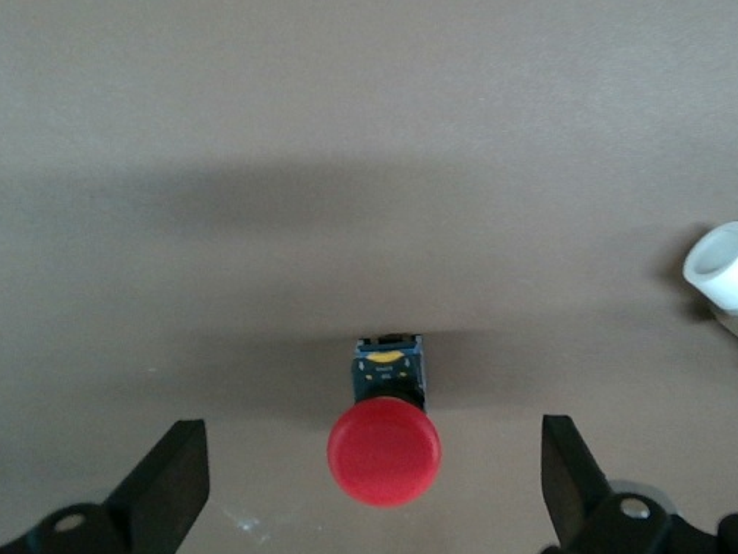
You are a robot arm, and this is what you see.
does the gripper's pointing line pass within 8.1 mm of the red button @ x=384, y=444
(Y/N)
N

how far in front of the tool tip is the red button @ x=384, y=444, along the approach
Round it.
3 cm

